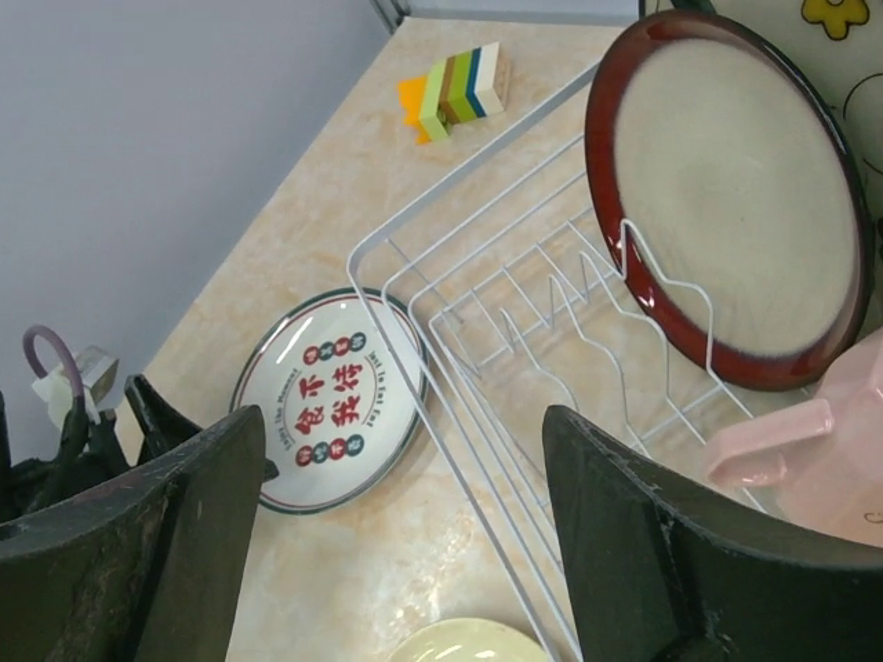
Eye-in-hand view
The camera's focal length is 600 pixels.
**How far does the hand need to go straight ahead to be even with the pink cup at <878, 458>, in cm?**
2.4cm

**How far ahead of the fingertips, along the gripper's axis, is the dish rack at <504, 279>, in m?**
0.271m

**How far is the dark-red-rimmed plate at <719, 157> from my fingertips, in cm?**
24.2cm

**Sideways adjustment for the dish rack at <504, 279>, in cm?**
right: 7.3cm

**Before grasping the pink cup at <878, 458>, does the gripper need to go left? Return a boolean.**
false

